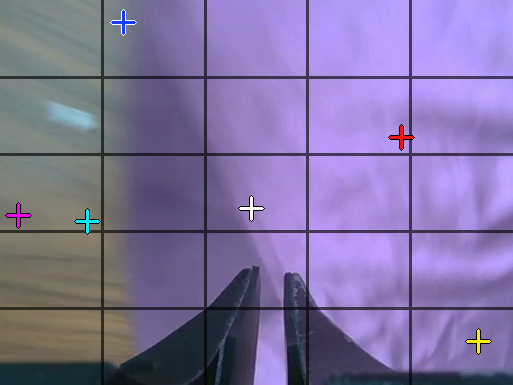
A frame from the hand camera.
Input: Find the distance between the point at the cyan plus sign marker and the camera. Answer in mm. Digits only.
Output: 188
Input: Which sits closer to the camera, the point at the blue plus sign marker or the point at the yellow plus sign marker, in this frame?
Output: point at the blue plus sign marker
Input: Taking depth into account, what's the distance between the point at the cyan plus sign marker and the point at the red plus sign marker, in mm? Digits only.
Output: 141
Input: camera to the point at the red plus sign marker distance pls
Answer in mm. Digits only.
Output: 195
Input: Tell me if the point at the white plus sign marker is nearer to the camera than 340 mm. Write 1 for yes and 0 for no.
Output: 1
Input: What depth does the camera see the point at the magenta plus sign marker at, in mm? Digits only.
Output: 183
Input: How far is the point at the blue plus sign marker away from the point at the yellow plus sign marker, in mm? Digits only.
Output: 252
